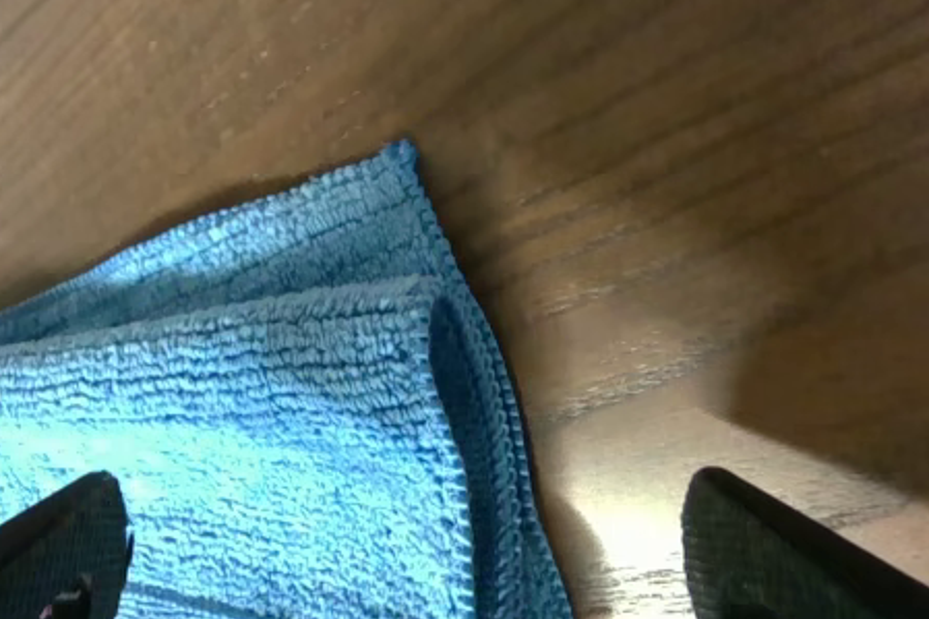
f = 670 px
- If the gripper were to line up with the cloth at (259, 367), would it shift left or right?
- left
- Given the gripper's current pointing direction, how far ahead of the fingertips is the cloth at (259, 367) (centimetres)?
- 2.9 cm
